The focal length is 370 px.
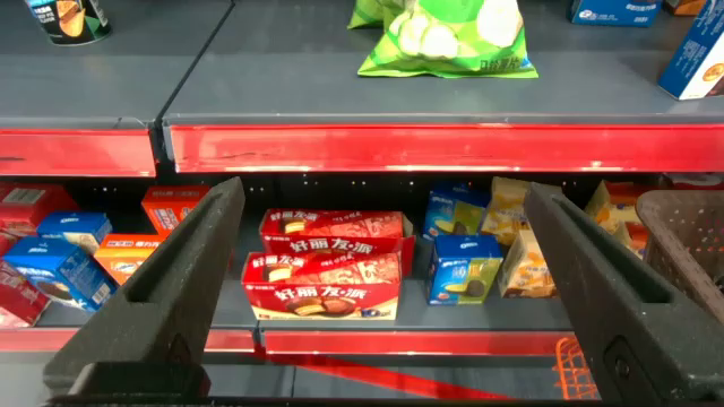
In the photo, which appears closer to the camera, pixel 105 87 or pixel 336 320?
pixel 105 87

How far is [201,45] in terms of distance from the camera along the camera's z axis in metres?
0.37

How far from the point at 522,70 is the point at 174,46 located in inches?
13.29

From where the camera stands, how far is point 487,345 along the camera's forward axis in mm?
537

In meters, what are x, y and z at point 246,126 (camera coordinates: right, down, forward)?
(-0.093, -0.062, 0.308)

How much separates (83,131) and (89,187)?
449 mm

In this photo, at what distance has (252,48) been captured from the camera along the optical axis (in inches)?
14.44

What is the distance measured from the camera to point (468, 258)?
1.559 ft

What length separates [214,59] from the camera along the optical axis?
1.165 feet

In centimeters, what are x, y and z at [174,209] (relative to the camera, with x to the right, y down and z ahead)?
(-28.0, 1.3, 56.3)

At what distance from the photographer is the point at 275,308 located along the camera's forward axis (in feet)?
1.70

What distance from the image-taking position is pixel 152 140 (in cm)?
31.1

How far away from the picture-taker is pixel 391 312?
518 mm

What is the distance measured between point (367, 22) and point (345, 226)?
25.6cm

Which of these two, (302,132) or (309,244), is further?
(309,244)

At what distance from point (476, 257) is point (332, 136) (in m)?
0.27
